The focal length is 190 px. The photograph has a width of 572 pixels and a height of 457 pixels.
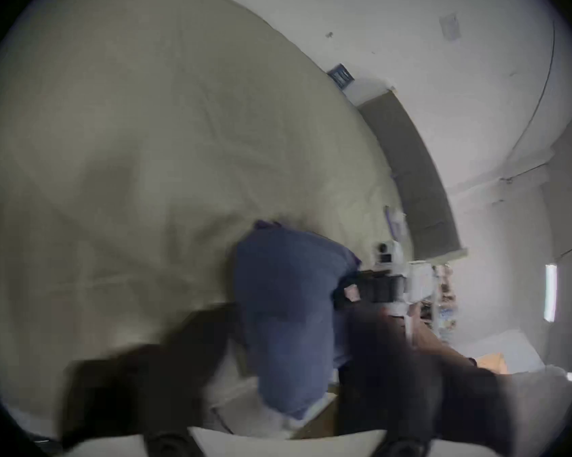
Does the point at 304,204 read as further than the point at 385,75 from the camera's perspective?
No

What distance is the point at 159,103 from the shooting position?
0.422 feet

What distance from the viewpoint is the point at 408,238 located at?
0.861 meters

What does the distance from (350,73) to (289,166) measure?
121.2 centimetres

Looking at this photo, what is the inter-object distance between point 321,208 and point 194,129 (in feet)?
0.682

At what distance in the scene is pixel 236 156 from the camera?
0.187 m

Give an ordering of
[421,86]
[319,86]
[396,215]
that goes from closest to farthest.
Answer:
[319,86]
[396,215]
[421,86]

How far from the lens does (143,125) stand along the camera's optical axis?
11.6cm

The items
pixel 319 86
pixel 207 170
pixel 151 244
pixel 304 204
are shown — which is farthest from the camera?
pixel 319 86

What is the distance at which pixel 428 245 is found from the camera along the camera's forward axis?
82.5cm

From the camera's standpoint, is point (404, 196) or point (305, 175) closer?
point (305, 175)

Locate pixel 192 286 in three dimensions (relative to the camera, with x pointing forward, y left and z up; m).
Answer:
(0.122, 0.066, -0.041)

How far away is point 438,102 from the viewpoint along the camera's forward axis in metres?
1.090

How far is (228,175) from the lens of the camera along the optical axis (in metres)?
0.172

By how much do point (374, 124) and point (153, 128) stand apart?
1.302 meters

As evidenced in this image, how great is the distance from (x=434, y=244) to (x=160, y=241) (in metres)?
1.106

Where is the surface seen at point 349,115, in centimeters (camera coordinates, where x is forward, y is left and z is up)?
(77.9, -30.1, 53.7)

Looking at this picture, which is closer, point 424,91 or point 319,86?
point 319,86

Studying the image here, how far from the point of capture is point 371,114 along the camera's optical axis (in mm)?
1067

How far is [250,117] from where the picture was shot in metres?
0.222

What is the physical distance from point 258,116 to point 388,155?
1.028 meters

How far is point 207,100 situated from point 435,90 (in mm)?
1823

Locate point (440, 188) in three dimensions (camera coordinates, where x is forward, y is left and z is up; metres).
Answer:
(0.793, -0.823, 0.212)
